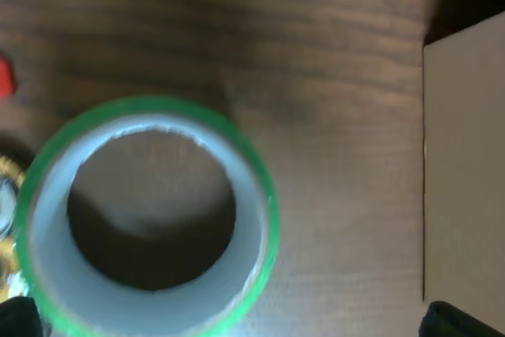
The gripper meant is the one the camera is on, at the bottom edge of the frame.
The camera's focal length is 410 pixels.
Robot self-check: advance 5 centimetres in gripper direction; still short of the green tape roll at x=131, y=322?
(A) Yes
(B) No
(B) No
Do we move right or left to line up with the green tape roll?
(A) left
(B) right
(A) left
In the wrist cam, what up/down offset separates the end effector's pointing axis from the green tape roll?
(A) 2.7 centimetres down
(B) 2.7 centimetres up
(A) 2.7 centimetres down
